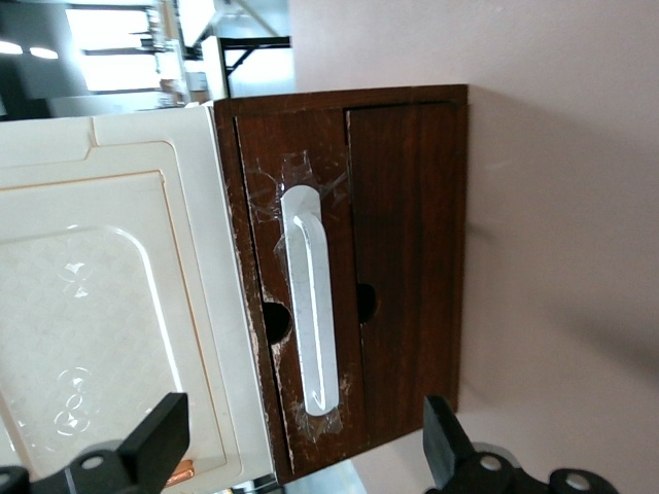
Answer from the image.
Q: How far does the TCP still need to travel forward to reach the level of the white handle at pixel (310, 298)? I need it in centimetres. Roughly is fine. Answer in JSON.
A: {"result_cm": 16}
